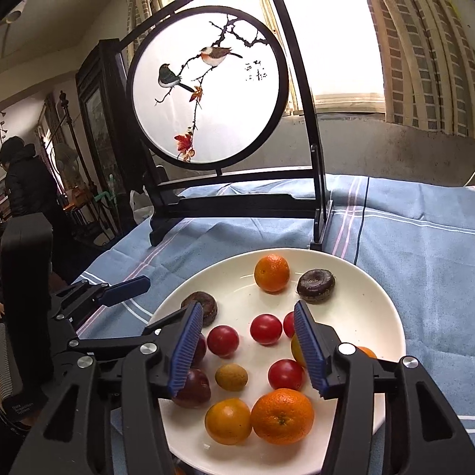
Depth comparison between the red tomato at (266,327) and the large orange at (282,416): which is farther?
Answer:
The red tomato.
Edge to edge, how wide is the red tomato at (266,327), in centimeters?
Answer:
Around 3.0 cm.
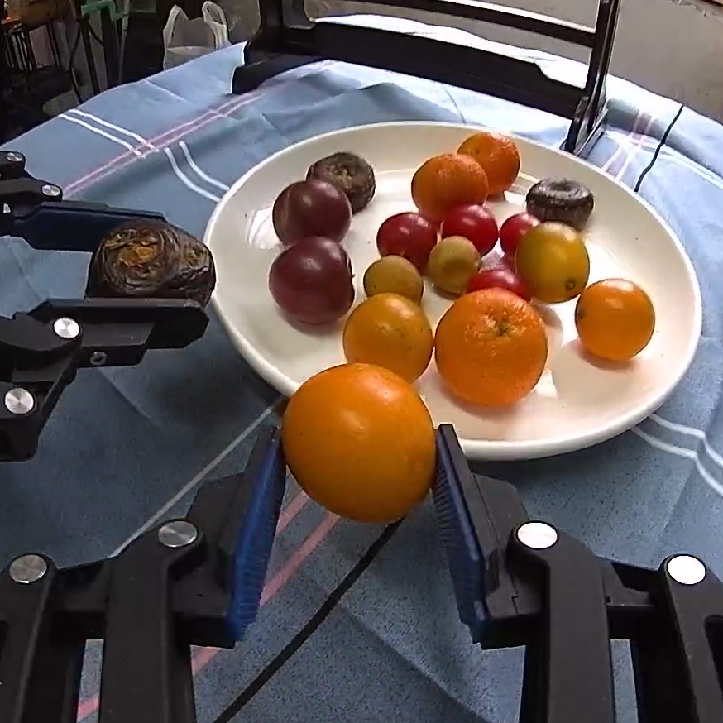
Depth comparison between the red tomato at (472,222) and the large orange at (357,432): which is farther?
Answer:
The red tomato.
Edge to edge, how wide is the large orange at (357,432), in centimeters?
Answer:
Around 3.5 cm.
